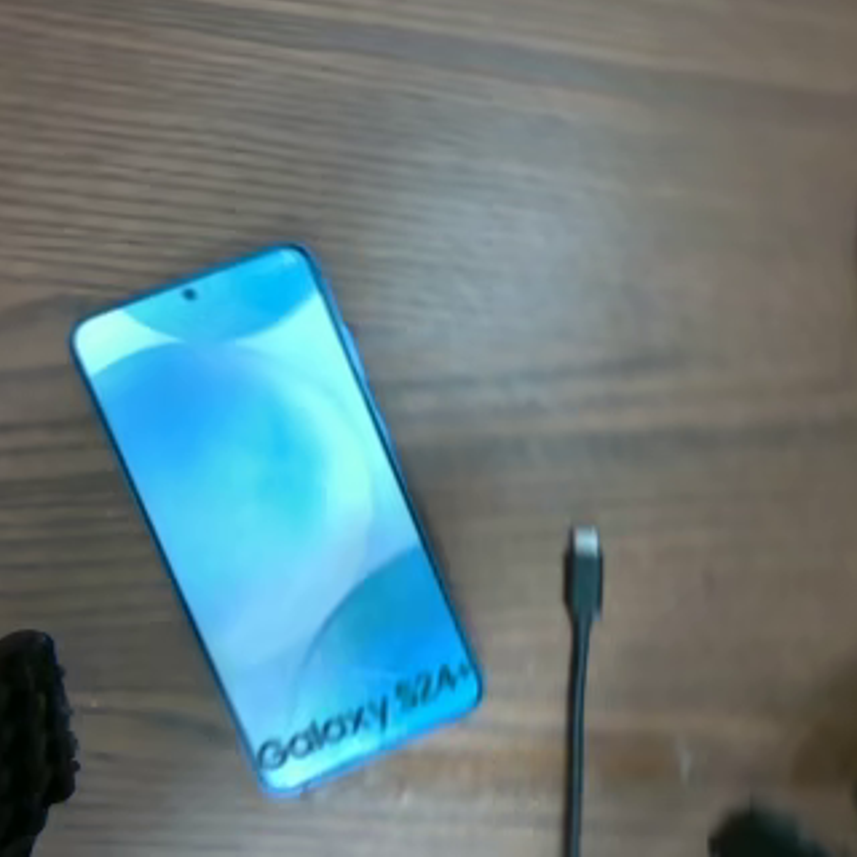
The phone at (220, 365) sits 0.257 m from the camera.
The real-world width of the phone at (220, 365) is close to 0.074 m.
